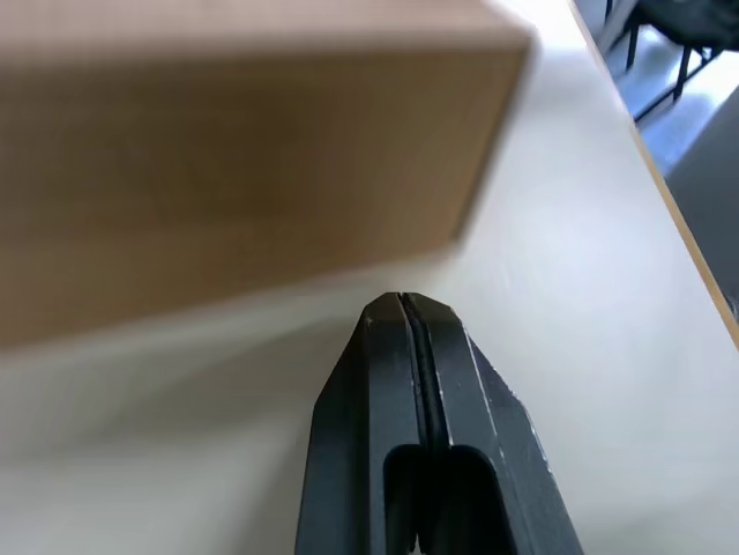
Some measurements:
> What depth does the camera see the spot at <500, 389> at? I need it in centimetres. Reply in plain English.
From where the picture was taken, the spot at <500, 389> is about 6.5 centimeters away.
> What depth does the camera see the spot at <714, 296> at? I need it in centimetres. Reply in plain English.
From where the picture was taken, the spot at <714, 296> is about 13.0 centimeters away.
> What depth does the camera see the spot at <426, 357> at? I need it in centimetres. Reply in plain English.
From where the picture was taken, the spot at <426, 357> is about 6.9 centimeters away.
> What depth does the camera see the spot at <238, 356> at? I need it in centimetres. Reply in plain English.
From where the picture was taken, the spot at <238, 356> is about 9.8 centimeters away.
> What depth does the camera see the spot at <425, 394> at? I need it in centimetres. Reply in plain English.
From where the picture was taken, the spot at <425, 394> is about 6.4 centimeters away.
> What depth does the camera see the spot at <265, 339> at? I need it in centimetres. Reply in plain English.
From where the picture was taken, the spot at <265, 339> is about 10.1 centimeters away.
